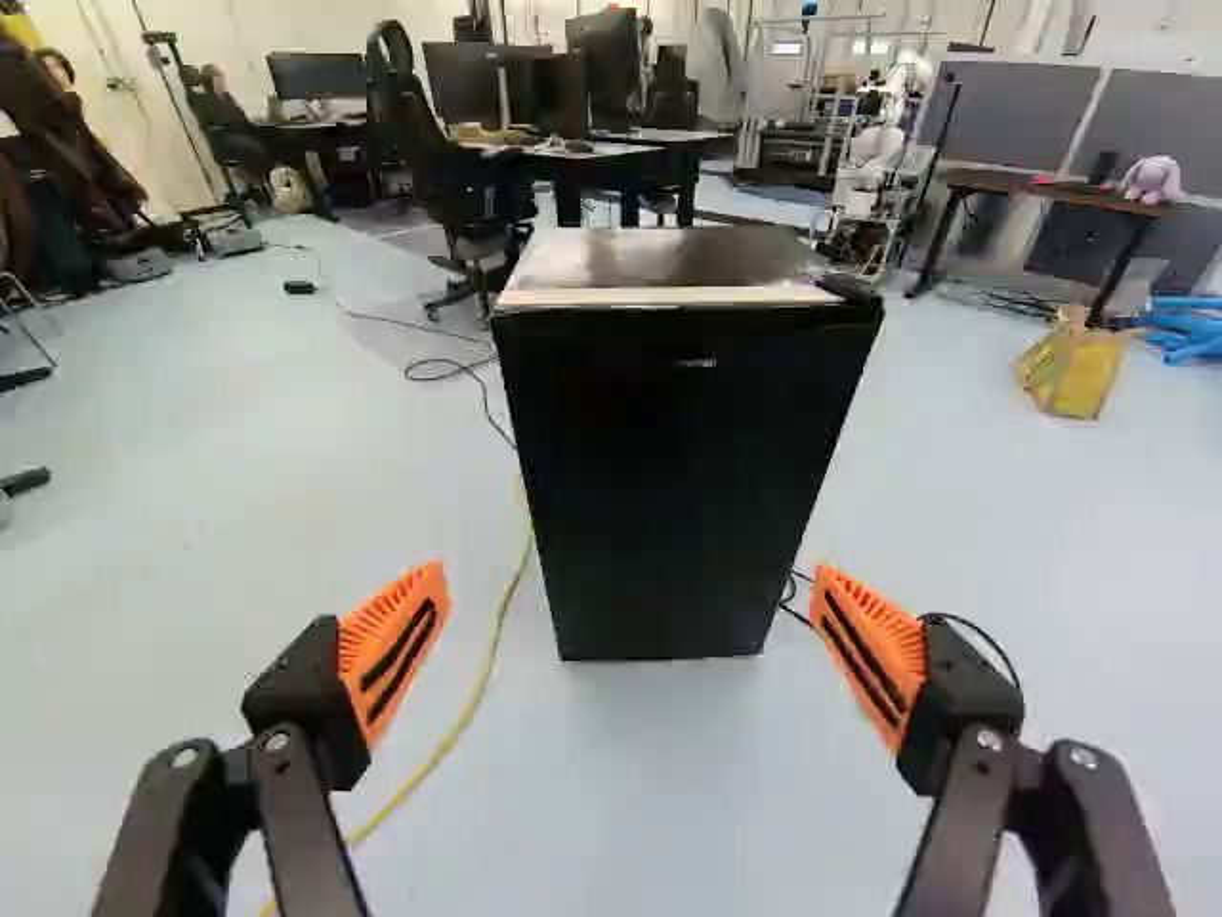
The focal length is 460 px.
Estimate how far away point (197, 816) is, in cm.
9.6
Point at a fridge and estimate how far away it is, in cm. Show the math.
Position in the image: (688, 478)
Opposite edges: (515, 449), (841, 432)
Size in the image = sqrt((841 - 515)**2 + (449 - 432)**2) = 326 px
Physical size ~ 45.6 cm
Distance from the camera = focal length * physical size / size in the image = 460 * 45.6 / 326 = 64.3 cm
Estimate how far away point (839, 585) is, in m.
0.159
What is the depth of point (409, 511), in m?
1.395
